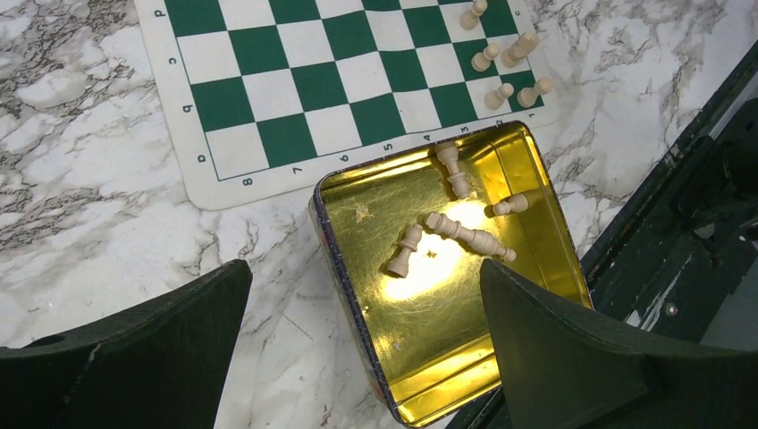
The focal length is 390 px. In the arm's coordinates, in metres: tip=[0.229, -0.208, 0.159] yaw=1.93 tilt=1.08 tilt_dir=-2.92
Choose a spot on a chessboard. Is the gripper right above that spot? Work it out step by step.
Chessboard: at (308, 85)
Where the gripper would land: (320, 281)
Error right in the image: about -0.015 m
Error up in the image: about 0.151 m
Image right, in the arm's axes = (cos(yaw), sin(yaw)) = (cos(1.93), sin(1.93)) = (-0.352, 0.936)
Image up, in the arm's axes = (-sin(yaw), cos(yaw)) = (-0.936, -0.352)
Move = error right * image right + error up * image up = -0.015 * (-0.352, 0.936) + 0.151 * (-0.936, -0.352) = (-0.136, -0.067) m
Target = tip + move = (0.229, -0.208) + (-0.136, -0.067) = (0.093, -0.275) m
Length of the move = sqrt((-0.136)^2 + (-0.067)^2) = 0.152 m
Lined up (within 0.02 m)? 0.152 >= 0.02, so no
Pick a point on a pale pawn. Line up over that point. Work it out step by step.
Pale pawn: at (399, 264)
Where the gripper would land: (320, 281)
Error right in the image: about 0.055 m
Error up in the image: about 0.012 m
Image right, in the arm's axes = (cos(yaw), sin(yaw)) = (cos(1.93), sin(1.93)) = (-0.352, 0.936)
Image up, in the arm's axes = (-sin(yaw), cos(yaw)) = (-0.936, -0.352)
Move = error right * image right + error up * image up = 0.055 * (-0.352, 0.936) + 0.012 * (-0.936, -0.352) = (-0.031, 0.047) m
Target = tip + move = (0.229, -0.208) + (-0.031, 0.047) = (0.198, -0.161) m
Length of the move = sqrt((-0.031)^2 + 0.047^2) = 0.056 m
Already lined up (within 0.02 m)? 0.056 >= 0.02, so no
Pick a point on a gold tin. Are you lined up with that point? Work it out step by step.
Gold tin: at (416, 319)
Where the gripper would land: (320, 281)
Error right in the image: about 0.074 m
Error up in the image: about -0.029 m
Image right, in the arm's axes = (cos(yaw), sin(yaw)) = (cos(1.93), sin(1.93)) = (-0.352, 0.936)
Image up, in the arm's axes = (-sin(yaw), cos(yaw)) = (-0.936, -0.352)
Move = error right * image right + error up * image up = 0.074 * (-0.352, 0.936) + (-0.029) * (-0.936, -0.352) = (0.001, 0.079) m
Target = tip + move = (0.229, -0.208) + (0.001, 0.079) = (0.230, -0.129) m
Length of the move = sqrt(0.001^2 + 0.079^2) = 0.079 m
Lined up (within 0.02 m)? 0.079 >= 0.02, so no
